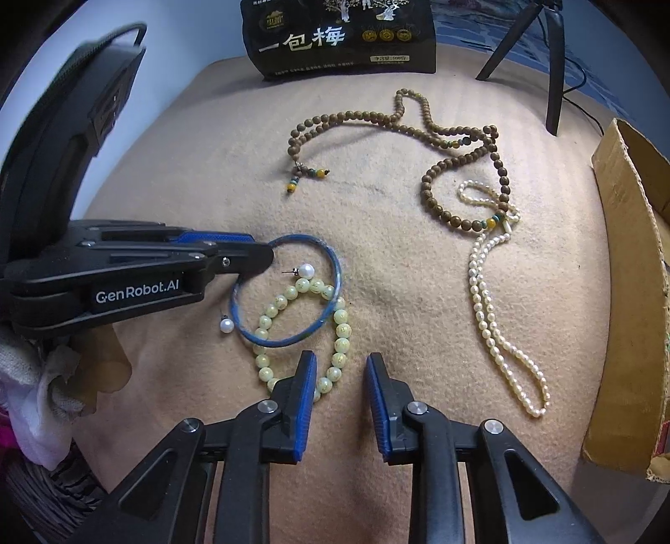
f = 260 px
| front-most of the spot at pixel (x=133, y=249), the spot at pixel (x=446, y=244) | the spot at pixel (x=133, y=249) |
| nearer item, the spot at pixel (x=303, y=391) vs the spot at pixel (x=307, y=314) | the spot at pixel (x=303, y=391) |
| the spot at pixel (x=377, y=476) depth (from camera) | 102 mm |
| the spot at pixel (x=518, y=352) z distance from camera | 106 mm |
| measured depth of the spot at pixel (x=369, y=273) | 140 mm |
